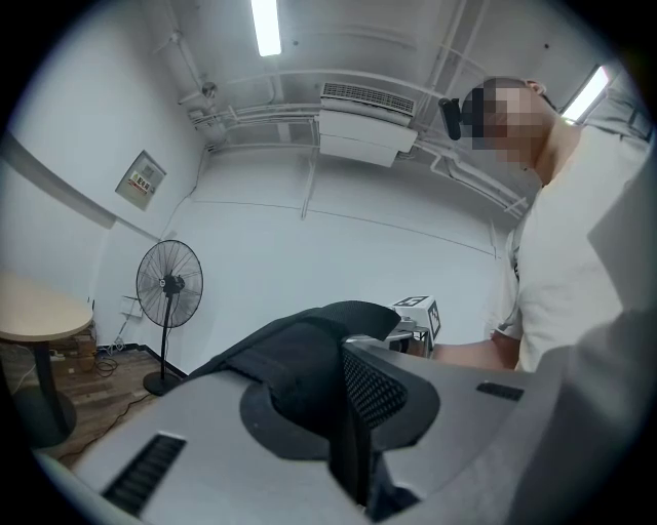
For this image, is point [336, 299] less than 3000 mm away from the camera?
yes
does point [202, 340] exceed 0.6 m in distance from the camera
yes
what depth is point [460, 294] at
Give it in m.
1.394 m, roughly.
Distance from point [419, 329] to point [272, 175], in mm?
My estimate is 2107 mm.
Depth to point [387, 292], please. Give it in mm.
1393 mm from the camera.
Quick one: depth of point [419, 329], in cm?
That's 19.8 cm.
